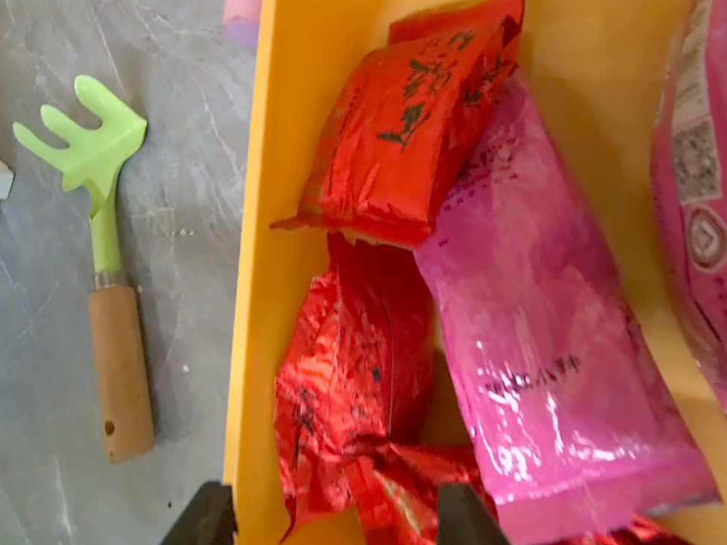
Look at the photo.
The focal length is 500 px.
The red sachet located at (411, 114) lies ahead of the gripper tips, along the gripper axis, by 8.0 cm.
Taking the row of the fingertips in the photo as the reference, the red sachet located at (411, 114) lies above it.
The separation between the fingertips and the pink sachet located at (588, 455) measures 7.1 cm.
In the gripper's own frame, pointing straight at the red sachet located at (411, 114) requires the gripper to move up.
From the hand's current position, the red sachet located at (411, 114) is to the right.
